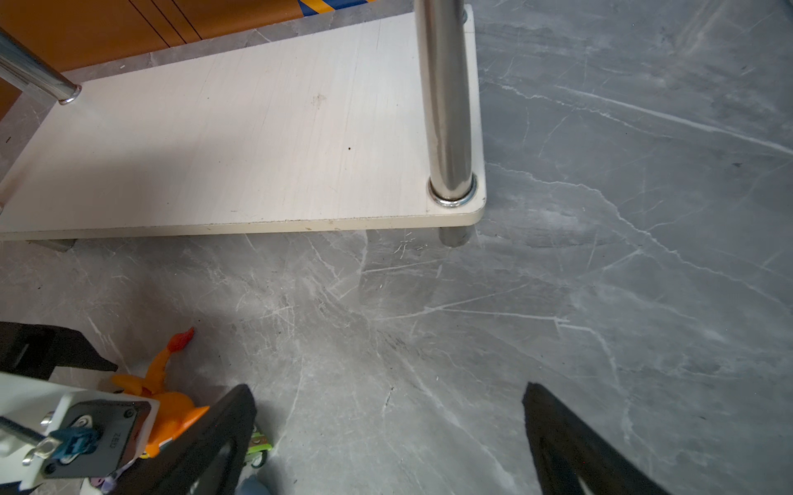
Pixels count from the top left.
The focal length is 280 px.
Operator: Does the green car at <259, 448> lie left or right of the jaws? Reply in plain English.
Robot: With the gripper as reference, the green car at <259, 448> sits to the left.
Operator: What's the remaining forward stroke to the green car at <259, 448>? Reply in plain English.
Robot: The green car at <259, 448> lies ahead of the gripper tips, along the gripper axis, by 0.049 metres.
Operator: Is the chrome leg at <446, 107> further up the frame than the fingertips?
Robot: Yes.
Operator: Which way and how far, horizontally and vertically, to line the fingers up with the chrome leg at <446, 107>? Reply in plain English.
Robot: Lining up the fingers on the chrome leg at <446, 107> means moving them 0.023 metres to the right and 0.083 metres up.
